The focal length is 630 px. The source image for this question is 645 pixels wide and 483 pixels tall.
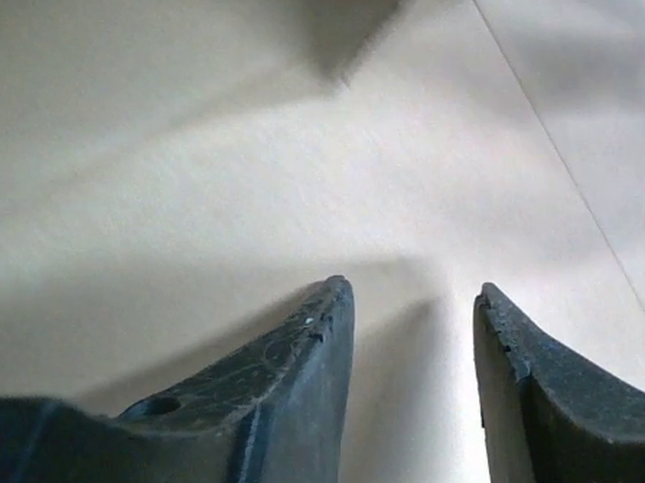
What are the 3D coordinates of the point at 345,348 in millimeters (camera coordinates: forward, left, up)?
(137, -6, -23)

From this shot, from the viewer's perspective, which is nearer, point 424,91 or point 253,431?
point 253,431

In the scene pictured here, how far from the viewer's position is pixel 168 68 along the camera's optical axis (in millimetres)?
144

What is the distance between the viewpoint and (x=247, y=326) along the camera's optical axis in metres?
0.147

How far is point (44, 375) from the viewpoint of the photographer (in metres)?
0.135

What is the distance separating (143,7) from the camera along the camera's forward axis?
14.3 centimetres

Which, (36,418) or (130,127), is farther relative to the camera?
(130,127)

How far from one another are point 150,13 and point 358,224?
6.7 cm

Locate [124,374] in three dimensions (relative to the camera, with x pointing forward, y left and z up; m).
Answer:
(0.140, 0.041, -0.028)

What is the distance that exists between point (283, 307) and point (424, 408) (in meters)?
0.046

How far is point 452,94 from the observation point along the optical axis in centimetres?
16.7

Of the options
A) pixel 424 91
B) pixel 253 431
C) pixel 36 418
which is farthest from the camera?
pixel 424 91

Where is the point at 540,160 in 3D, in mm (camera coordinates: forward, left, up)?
(175, -64, 24)

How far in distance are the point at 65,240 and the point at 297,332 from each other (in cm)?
5.7

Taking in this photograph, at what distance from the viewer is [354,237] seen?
15.6cm

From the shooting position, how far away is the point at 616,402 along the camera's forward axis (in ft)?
0.241

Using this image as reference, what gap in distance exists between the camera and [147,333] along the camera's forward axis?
14.1 centimetres

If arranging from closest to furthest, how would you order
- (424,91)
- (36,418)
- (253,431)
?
(36,418) < (253,431) < (424,91)

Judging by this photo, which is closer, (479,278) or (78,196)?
(78,196)

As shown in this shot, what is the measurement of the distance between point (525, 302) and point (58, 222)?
0.386ft

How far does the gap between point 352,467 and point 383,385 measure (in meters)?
0.021

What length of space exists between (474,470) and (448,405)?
0.77 inches

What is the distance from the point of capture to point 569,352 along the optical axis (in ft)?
0.315
